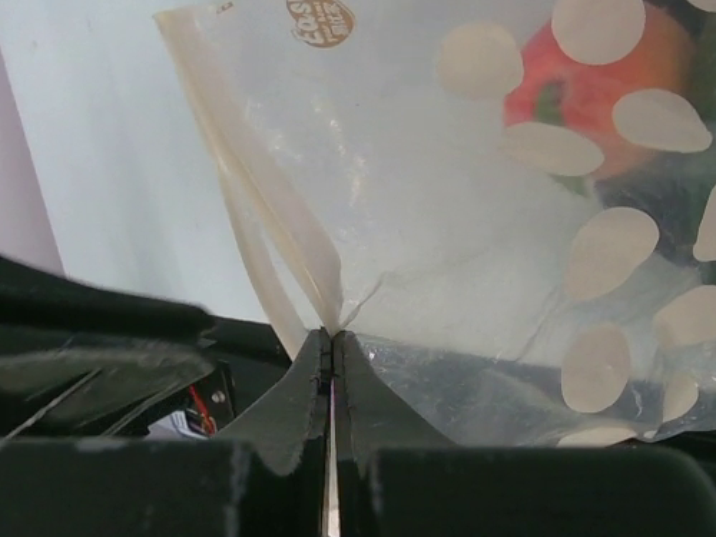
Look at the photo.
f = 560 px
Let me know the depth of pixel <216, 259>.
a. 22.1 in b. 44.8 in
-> a. 22.1 in
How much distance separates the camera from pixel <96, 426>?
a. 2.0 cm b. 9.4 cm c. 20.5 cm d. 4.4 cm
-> c. 20.5 cm
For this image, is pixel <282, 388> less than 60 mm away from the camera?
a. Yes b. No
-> b. No
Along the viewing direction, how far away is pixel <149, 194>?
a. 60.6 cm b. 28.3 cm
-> a. 60.6 cm
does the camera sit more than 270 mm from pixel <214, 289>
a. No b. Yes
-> b. Yes
